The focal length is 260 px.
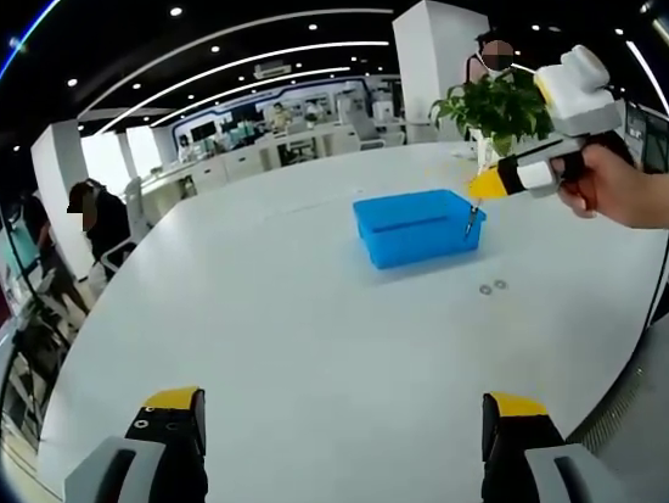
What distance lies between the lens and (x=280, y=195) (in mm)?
681

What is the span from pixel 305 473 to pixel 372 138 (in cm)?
243.8

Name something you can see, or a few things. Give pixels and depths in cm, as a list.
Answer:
- potted plant [504,105]: 46.2 cm
- washers [500,284]: 26.0 cm

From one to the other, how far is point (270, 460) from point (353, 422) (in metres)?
0.07

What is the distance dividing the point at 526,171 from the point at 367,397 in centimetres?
23.2

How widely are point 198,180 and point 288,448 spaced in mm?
2676

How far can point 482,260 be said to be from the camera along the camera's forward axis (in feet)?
1.00

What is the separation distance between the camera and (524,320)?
207 millimetres

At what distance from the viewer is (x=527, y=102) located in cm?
45.3

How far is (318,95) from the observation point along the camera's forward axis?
4.59 meters

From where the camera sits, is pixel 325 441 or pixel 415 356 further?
pixel 415 356

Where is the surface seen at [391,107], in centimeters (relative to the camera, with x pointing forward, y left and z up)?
(290.2, -70.5, 187.1)

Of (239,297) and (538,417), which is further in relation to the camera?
(239,297)

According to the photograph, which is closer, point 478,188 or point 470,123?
point 478,188

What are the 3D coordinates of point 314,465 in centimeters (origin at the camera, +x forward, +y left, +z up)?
(13.9, 1.7, -15.4)

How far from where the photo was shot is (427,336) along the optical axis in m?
0.22

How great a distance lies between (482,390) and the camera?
6.39 inches

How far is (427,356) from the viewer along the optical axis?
0.20 m
